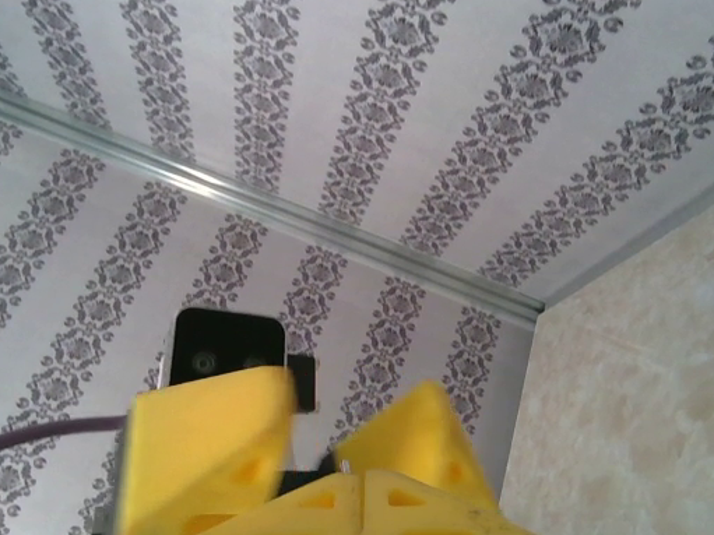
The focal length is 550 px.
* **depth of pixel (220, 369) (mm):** 202
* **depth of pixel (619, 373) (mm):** 564
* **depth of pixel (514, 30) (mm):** 491
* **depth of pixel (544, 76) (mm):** 522
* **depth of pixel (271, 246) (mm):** 865
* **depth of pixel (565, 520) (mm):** 554
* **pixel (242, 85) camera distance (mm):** 672
